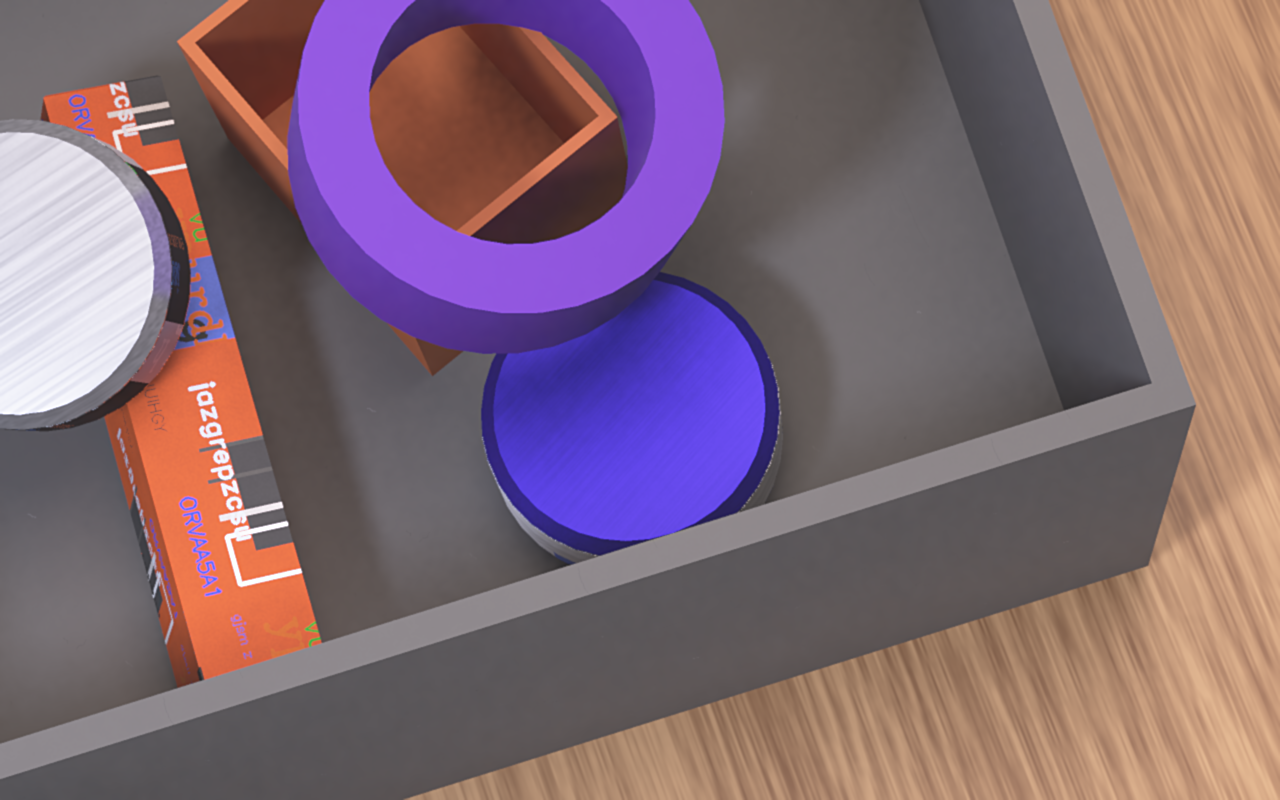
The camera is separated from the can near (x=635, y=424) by 99.9 centimeters.
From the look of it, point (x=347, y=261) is 93.9 centimeters from the camera.
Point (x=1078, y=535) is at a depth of 95.1 centimeters.
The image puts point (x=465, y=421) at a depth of 103.9 centimeters.
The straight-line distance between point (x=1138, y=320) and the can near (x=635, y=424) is 18.7 centimeters.
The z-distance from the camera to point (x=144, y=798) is 91.3 centimeters.
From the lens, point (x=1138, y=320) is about 86.0 centimeters away.
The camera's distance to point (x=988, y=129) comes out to 100.2 centimeters.
